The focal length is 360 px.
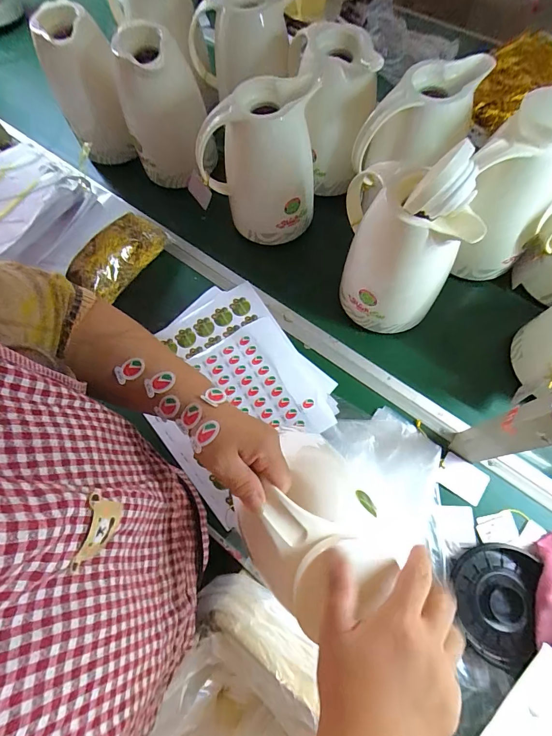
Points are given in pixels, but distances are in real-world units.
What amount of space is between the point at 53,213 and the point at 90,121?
229 mm

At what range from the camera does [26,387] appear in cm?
25.7

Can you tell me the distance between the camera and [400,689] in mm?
224

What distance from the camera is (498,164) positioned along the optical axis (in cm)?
48.3

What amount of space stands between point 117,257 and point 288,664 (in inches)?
25.74

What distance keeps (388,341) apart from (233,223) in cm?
36.9

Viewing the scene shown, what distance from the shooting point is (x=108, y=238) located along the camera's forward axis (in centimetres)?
64.9

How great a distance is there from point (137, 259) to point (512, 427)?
646 millimetres

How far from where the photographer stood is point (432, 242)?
45.5 cm

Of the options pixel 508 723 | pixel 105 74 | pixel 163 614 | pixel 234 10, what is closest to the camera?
pixel 163 614

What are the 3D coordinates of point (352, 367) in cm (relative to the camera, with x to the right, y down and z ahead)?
(13.0, -0.1, 62.2)

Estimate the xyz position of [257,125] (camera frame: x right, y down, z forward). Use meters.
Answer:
(-0.027, -0.350, 0.524)

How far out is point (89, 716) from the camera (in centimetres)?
20.8

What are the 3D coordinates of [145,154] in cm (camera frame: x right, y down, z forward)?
(-26.1, -42.6, 72.7)

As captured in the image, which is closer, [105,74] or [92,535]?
[92,535]

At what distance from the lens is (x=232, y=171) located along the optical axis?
0.652 meters

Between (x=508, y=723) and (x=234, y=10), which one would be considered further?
(x=234, y=10)

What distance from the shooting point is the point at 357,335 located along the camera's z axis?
64.0cm

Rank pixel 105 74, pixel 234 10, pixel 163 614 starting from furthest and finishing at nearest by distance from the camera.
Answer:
pixel 105 74 → pixel 234 10 → pixel 163 614

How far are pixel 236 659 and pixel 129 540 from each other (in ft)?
0.794

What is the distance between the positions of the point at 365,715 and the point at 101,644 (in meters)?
0.166

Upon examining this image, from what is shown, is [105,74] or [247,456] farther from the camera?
[105,74]

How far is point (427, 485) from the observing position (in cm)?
54.3
